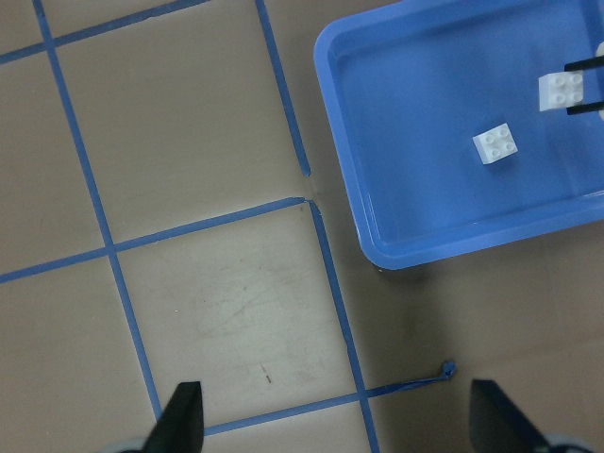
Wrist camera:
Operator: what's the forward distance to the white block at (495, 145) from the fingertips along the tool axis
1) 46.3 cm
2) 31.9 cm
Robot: 2
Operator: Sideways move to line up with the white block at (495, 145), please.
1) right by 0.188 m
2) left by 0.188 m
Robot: 1
